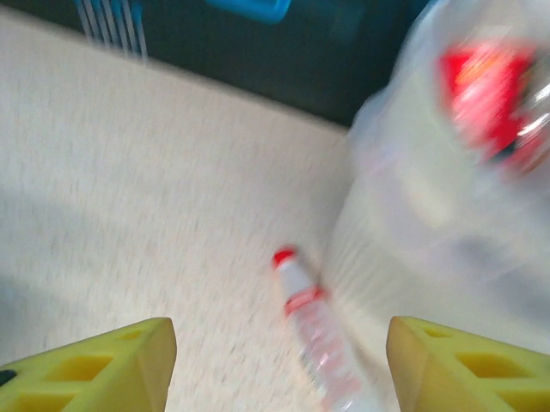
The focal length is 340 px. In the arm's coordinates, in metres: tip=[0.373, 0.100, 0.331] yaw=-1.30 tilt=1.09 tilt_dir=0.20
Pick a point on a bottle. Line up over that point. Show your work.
Bottle: pixel (315, 338)
Spot straight below the gripper: below the image
Gap right in the image ~ 0.075 m
Gap up in the image ~ 0.071 m
Image right, in the arm's axes = (cos(yaw), sin(yaw)) = (cos(-1.30), sin(-1.30)) = (0.267, -0.964)
Image up, in the arm's axes = (-sin(yaw), cos(yaw)) = (0.964, 0.267)
Move = gap right * image right + gap up * image up = 0.075 * (0.267, -0.964) + 0.071 * (0.964, 0.267) = (0.088, -0.053) m
Goal = tip + move = (0.373, 0.100) + (0.088, -0.053) = (0.461, 0.047) m
Distance to move = sqrt(0.088**2 + (-0.053)**2) = 0.103 m
Lined up before the move (within 0.02 m)? 0.103 >= 0.02, so no
